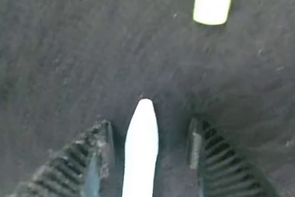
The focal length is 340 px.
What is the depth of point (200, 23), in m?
0.104
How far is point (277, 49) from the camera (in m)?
0.106
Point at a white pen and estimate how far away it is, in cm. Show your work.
Location: (139, 170)
Edge pixels: (122, 186), (153, 188)
Apparent size = √((153 − 122)² + (188 − 186)²) = 31 px
True size ≈ 1.1 cm
Depth = focal length × true size ÷ apparent size = 340 × 1.1 ÷ 31 = 12.1 cm
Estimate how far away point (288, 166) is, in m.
0.125
